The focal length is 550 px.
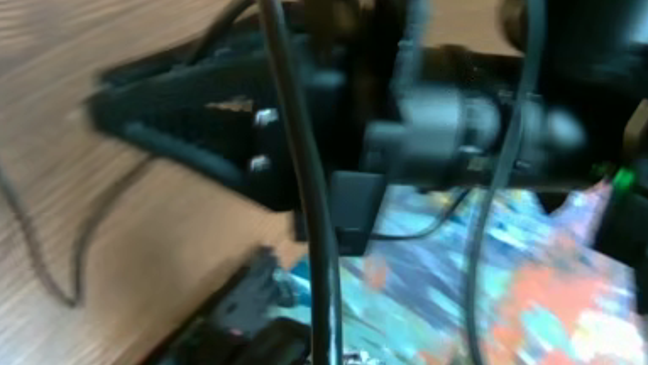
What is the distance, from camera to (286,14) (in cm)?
20.6

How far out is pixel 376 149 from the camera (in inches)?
6.93

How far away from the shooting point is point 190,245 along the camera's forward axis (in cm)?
57.0

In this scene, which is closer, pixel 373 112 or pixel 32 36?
pixel 373 112

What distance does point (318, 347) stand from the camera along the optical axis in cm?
8.8

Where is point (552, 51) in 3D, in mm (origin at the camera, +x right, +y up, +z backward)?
(83, 48, -199)

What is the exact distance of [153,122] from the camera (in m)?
0.20

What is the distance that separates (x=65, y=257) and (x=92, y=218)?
0.04 metres

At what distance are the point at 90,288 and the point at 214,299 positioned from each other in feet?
0.47

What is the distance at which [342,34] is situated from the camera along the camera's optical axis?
0.20 m

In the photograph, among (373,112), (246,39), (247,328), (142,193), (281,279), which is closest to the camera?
(373,112)

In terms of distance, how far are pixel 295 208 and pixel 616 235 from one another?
0.12m

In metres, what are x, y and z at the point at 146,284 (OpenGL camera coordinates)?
(-0.170, -0.098, -0.526)

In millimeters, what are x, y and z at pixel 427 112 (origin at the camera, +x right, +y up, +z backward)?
(37, 25, -199)

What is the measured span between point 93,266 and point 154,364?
109mm

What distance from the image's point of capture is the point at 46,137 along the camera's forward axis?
1.466 feet

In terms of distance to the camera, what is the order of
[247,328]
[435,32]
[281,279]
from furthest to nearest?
1. [435,32]
2. [281,279]
3. [247,328]

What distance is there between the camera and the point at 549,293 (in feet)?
3.27

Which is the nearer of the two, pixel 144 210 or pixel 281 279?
pixel 144 210

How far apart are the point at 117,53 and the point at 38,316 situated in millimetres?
235

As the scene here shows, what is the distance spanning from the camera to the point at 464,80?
20.6 cm

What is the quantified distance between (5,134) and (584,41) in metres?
0.41

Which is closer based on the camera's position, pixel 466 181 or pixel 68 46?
pixel 466 181
